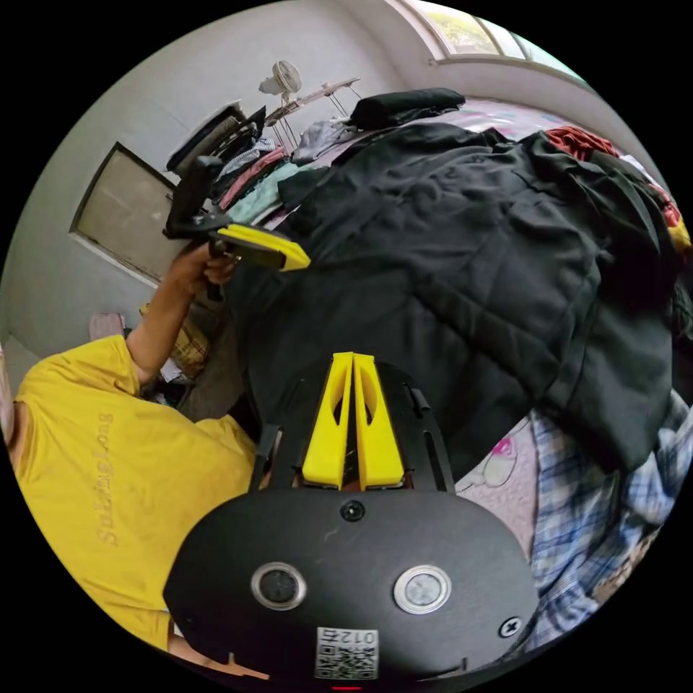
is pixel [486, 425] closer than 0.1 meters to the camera No
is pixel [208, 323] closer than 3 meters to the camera Yes
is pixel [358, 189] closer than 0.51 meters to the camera Yes
